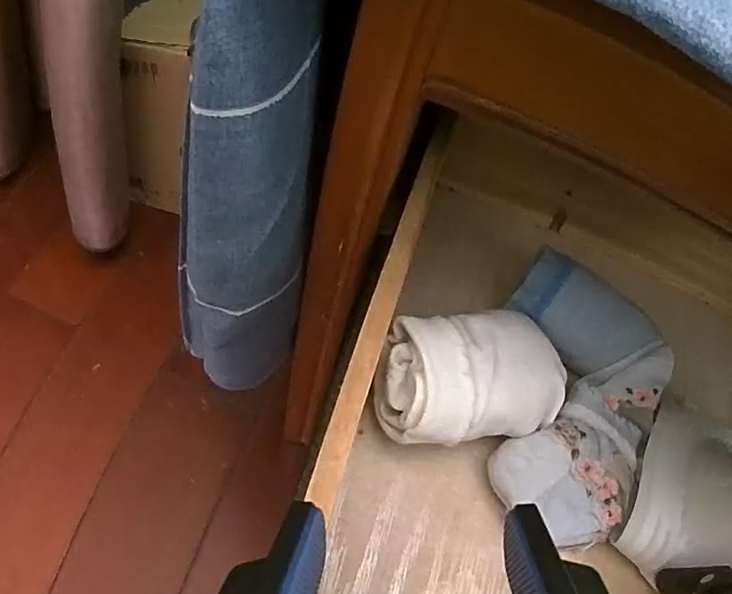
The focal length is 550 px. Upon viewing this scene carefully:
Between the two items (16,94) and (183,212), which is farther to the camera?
(16,94)

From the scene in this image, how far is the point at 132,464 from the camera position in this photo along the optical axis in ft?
1.634

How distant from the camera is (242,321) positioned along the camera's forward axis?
30.2cm

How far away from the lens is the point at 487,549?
0.814 feet

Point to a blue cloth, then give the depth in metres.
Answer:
(252, 129), 0.187 metres

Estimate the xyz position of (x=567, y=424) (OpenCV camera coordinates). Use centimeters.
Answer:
(10.3, 6.4, 26.3)

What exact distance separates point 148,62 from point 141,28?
5.0 centimetres

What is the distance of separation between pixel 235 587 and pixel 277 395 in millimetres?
499

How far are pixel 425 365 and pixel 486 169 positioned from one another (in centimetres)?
18.5

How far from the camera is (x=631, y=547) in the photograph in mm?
230

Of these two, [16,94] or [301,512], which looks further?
[16,94]

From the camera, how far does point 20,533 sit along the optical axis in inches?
16.86

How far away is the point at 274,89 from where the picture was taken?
0.586 ft

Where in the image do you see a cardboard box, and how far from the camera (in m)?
(156, 85), 0.514 m

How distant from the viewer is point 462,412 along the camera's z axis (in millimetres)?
239

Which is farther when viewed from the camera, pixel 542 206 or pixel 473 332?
pixel 542 206

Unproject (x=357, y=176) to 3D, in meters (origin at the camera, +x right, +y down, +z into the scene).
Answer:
(-0.005, -0.057, 0.255)

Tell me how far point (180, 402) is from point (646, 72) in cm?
51.5

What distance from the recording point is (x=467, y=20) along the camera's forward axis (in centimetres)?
18.4
